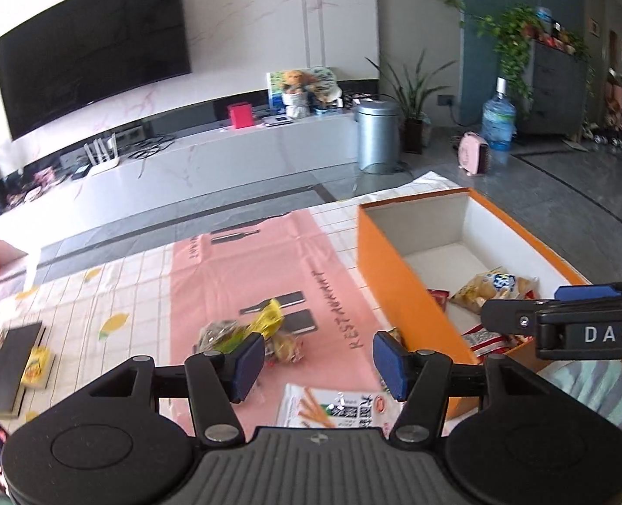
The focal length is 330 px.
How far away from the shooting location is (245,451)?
0.177ft

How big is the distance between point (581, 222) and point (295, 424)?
184.5 cm

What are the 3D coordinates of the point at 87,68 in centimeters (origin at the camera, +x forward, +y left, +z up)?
(124.5, 122.7, 102.0)

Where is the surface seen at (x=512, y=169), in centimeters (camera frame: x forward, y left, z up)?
(185.9, -137.4, 57.9)

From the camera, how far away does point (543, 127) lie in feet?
7.30

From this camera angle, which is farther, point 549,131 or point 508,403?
point 549,131

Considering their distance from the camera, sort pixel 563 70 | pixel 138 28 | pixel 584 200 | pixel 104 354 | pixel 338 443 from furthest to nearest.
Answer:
pixel 563 70 > pixel 584 200 > pixel 138 28 > pixel 104 354 > pixel 338 443

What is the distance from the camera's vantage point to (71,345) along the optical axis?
1.370 ft

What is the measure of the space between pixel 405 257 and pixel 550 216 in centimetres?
141.5

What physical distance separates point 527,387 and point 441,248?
512 mm

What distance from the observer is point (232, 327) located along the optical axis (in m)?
0.38

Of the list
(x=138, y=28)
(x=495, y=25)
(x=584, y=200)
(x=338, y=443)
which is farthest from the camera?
(x=495, y=25)

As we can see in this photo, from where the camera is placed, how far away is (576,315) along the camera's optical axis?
0.10 metres

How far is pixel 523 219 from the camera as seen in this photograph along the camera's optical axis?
4.493 ft

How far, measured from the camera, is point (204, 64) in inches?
62.15

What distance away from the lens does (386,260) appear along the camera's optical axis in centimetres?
39.9

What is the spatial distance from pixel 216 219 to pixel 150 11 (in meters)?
1.24

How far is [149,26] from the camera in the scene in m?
1.25

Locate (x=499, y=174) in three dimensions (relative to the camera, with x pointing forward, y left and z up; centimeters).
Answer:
(179.4, -121.4, 51.3)

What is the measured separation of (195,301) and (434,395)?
0.47 metres

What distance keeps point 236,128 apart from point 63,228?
1.22m

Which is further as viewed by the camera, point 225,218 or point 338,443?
point 225,218

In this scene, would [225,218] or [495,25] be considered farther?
[495,25]
